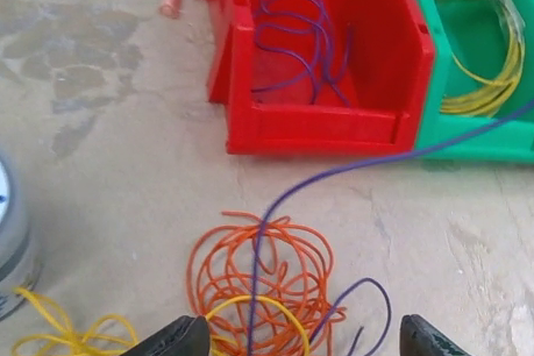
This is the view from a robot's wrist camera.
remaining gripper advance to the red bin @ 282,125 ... 6.1 inches
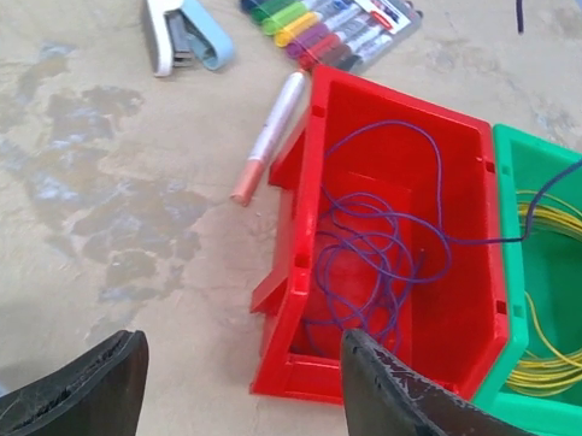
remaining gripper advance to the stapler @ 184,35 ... 10.2 inches
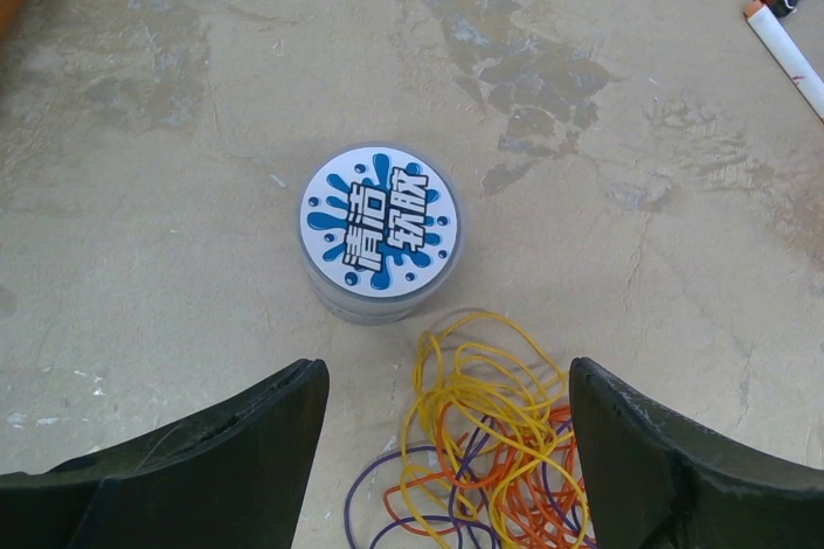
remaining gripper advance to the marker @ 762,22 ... 10.9 inches
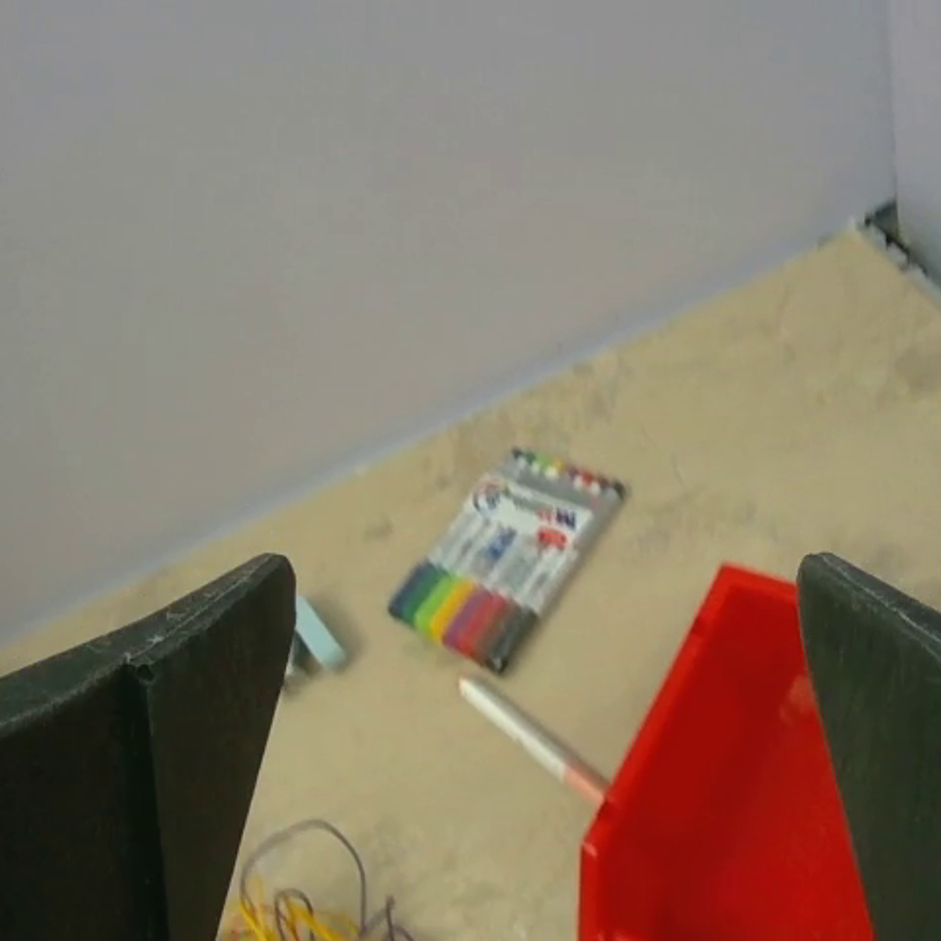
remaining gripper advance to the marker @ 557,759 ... 3.2 inches
